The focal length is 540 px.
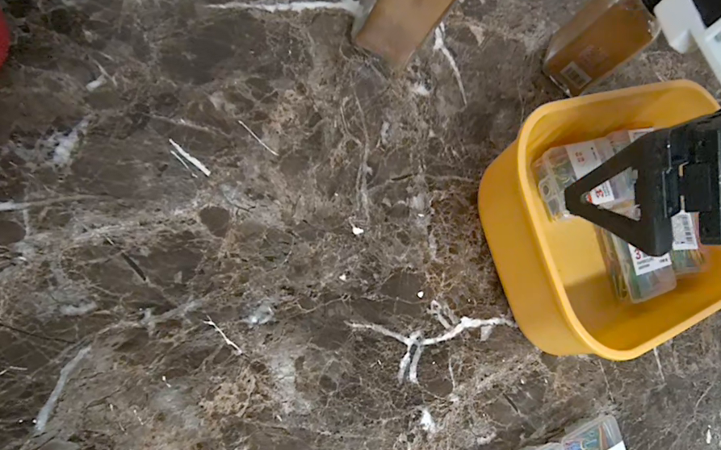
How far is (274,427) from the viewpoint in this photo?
29.1 cm

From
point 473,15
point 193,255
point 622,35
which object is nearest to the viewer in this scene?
point 193,255

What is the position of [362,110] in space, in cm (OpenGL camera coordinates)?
(0.3, 6.9, -37.9)

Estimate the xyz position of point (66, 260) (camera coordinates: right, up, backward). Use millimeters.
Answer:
(-143, -19, -280)

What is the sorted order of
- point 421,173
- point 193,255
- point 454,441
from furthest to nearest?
point 421,173
point 454,441
point 193,255

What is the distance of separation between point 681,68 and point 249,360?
0.511m

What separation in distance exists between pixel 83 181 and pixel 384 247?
0.170 meters

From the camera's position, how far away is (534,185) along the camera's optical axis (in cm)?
41.1

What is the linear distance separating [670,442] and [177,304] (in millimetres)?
391

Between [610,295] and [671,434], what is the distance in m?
0.122

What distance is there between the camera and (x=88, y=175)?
0.297 metres

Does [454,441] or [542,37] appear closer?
[454,441]

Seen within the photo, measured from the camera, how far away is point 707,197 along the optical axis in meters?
0.301

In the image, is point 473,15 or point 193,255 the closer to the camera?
point 193,255

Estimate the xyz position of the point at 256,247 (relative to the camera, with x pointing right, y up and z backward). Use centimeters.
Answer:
(-5.9, -1.5, -32.0)

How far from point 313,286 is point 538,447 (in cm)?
17.8

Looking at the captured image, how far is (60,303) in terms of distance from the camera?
27.2 cm

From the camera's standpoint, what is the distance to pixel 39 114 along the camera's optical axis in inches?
11.71

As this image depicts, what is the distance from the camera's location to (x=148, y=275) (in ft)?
0.958

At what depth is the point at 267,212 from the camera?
0.330m

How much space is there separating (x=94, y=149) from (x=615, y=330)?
35.8 centimetres

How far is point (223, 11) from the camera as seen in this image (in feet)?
1.176

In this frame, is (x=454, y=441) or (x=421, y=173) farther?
(x=421, y=173)
